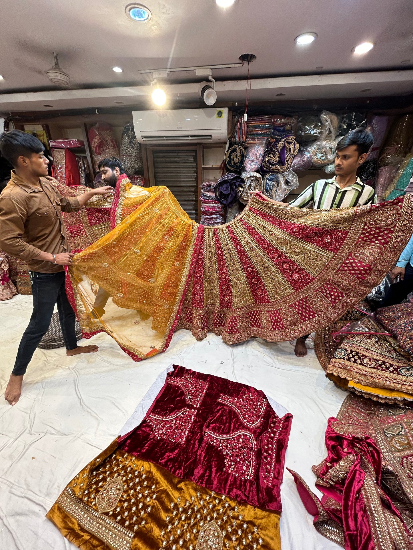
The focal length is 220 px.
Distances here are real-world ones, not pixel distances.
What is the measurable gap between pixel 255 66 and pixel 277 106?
2.22 feet

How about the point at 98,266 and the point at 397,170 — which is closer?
the point at 98,266

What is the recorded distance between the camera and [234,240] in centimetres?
167

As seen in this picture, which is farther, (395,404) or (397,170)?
(397,170)

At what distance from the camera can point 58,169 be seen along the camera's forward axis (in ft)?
11.2

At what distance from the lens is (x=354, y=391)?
51.8 inches

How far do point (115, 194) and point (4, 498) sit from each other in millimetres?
1742

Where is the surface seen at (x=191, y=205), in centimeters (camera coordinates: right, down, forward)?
(-23, -110, 349)

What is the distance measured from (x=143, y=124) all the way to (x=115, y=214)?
78.2 inches

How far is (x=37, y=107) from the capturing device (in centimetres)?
319

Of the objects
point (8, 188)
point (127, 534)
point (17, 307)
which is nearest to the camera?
point (127, 534)

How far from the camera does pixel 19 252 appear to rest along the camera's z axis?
3.68 feet

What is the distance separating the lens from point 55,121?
3.38 metres

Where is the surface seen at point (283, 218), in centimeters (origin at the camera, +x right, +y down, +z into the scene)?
(54, -39, 153)

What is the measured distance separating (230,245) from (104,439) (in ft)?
4.65

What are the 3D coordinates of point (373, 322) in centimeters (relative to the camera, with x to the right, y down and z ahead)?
(124, 35, 162)

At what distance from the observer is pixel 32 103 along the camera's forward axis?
9.87 ft

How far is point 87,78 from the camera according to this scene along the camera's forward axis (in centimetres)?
248

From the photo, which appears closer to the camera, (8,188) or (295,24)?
(8,188)

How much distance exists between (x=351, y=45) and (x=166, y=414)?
10.5 ft

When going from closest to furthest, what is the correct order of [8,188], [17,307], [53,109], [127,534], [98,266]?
[127,534] → [8,188] → [98,266] → [17,307] → [53,109]

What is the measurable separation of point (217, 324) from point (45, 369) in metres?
1.32

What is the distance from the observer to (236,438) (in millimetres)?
1156
